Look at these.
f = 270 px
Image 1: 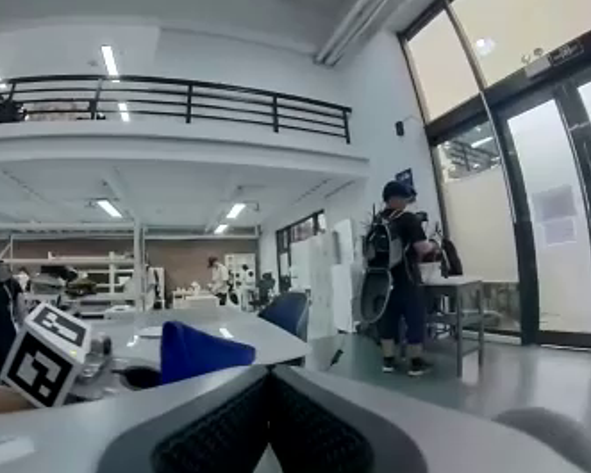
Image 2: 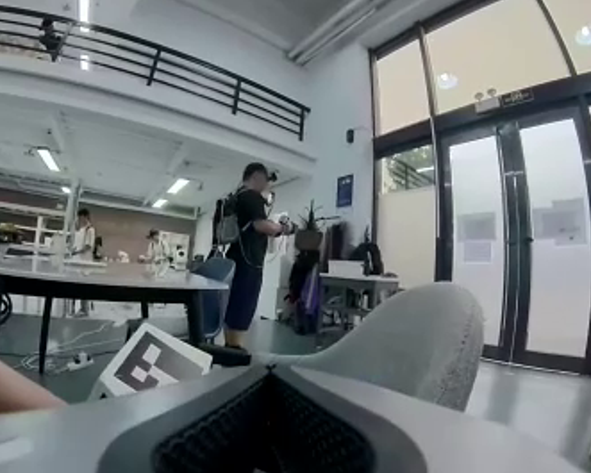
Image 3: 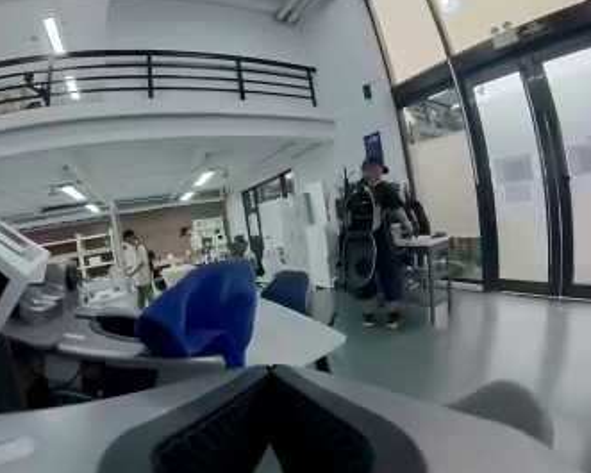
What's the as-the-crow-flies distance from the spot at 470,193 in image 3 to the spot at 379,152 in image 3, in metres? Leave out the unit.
1.29

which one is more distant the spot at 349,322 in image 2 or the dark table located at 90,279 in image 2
spot at 349,322 in image 2

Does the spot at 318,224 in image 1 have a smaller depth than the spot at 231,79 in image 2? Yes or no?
No.

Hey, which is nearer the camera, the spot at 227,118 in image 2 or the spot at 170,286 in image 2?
spot at 170,286 in image 2

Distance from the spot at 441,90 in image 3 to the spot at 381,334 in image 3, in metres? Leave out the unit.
2.95

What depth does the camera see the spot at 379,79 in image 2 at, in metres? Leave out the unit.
3.92

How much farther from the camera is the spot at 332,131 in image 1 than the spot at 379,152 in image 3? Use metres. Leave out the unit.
0.84

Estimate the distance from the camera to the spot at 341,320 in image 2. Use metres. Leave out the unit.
3.12

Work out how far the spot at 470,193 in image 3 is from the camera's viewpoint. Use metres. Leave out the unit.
2.92

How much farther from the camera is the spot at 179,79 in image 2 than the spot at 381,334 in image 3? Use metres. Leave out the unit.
0.91

